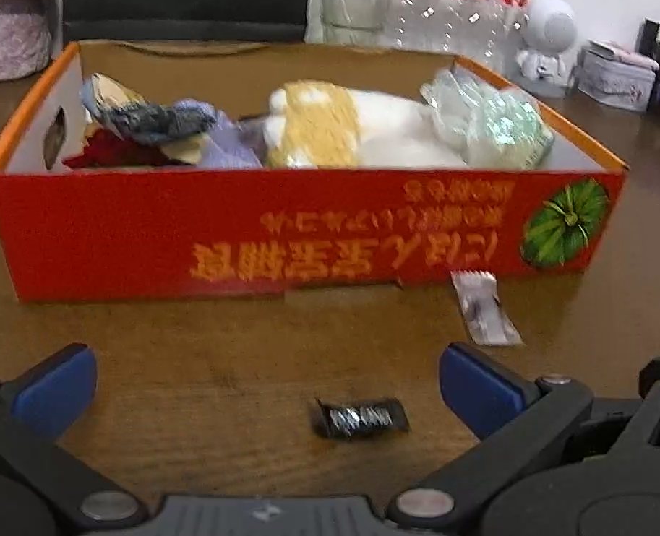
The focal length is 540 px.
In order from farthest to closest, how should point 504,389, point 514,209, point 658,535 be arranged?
1. point 514,209
2. point 504,389
3. point 658,535

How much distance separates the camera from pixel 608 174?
26.9cm

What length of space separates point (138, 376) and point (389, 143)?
205 millimetres

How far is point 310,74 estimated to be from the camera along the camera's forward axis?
42.3 cm

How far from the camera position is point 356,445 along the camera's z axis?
7.84 inches

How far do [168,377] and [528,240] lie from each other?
0.645ft

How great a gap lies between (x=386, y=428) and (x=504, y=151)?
0.187 meters

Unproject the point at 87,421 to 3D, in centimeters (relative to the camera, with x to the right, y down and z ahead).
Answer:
(-9.1, 6.1, 18.6)

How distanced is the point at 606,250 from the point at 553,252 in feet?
0.274

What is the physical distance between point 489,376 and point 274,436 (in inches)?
4.05

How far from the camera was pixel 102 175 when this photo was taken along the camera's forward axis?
0.197 metres

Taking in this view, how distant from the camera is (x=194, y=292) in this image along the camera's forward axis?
0.248m

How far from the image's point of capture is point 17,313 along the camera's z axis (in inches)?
8.83

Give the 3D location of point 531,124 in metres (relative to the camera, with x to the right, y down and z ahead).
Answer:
(0.126, -0.085, 0.309)

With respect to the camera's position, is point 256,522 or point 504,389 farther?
point 504,389

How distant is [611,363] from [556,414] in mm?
196

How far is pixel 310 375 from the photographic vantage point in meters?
0.225

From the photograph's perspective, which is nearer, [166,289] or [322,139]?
[166,289]

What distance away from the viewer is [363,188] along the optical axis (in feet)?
0.763

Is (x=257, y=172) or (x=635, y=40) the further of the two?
(x=635, y=40)

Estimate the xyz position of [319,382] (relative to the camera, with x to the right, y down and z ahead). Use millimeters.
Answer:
(-4, 48, 223)

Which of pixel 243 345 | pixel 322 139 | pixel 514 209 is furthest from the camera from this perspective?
pixel 322 139

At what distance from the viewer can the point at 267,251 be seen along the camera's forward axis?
24.2cm
